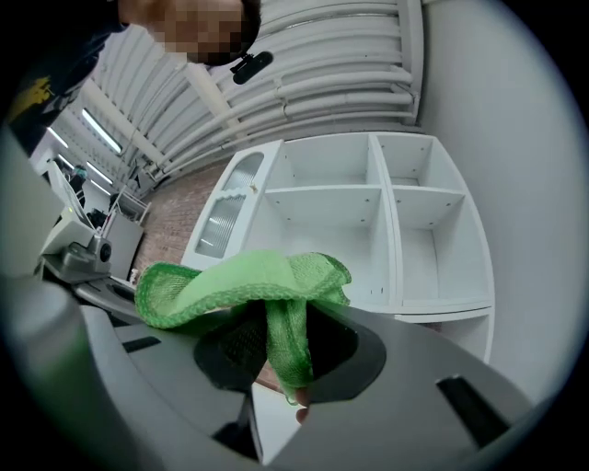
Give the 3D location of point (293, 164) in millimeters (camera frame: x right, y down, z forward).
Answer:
(-4, -367, 707)

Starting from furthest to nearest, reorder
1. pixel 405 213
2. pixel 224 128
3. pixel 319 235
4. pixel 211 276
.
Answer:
pixel 224 128 → pixel 319 235 → pixel 405 213 → pixel 211 276

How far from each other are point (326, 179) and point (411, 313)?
0.695 meters

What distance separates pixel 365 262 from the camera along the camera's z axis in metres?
0.493

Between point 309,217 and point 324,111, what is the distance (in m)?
0.974

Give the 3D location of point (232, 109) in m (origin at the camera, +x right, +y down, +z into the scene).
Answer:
(-0.553, -1.100, 0.948)

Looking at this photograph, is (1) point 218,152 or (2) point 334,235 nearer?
(2) point 334,235

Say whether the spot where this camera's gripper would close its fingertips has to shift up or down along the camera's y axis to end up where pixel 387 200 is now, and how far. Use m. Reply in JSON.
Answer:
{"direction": "up", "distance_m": 0.138}

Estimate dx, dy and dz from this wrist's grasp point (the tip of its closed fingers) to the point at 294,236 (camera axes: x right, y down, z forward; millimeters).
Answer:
(12, -30, 533)

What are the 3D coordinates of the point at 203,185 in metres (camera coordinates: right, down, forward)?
(-1.025, -0.532, 1.379)

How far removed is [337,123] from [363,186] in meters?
1.030

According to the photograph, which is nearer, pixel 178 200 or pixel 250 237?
pixel 250 237

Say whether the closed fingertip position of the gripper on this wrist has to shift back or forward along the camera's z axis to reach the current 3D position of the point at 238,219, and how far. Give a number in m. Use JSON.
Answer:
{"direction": "forward", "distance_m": 0.335}

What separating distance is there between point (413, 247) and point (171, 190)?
9.749 ft

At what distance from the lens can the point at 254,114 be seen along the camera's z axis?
1.039m

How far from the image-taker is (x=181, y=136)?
1.603 meters

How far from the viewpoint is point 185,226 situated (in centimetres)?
115.1

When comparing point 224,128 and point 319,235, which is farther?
point 224,128

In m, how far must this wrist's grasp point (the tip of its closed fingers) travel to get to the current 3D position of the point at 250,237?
0.352

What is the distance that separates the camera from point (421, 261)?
41.7cm

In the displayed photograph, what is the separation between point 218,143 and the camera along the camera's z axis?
1.329 metres

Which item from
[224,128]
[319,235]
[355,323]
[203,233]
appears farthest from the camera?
[224,128]

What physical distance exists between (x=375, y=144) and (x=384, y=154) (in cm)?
12.7

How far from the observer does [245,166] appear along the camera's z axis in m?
0.600

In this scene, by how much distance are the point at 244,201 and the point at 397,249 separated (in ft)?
1.584

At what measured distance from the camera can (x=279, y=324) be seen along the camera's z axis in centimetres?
9.3

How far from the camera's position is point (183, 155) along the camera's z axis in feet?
4.954
